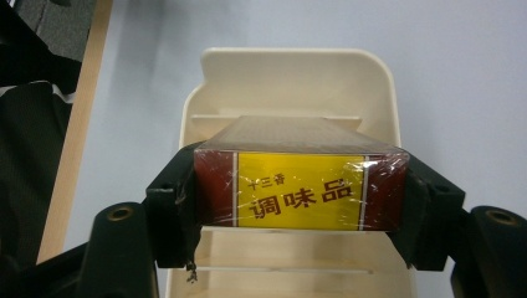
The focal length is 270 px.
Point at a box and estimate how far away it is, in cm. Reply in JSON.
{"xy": [293, 173], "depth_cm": 7.5}
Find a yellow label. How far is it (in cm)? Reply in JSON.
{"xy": [298, 189], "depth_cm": 7.5}
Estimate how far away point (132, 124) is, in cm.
26.3
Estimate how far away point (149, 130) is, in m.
0.261
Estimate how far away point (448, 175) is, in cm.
24.7
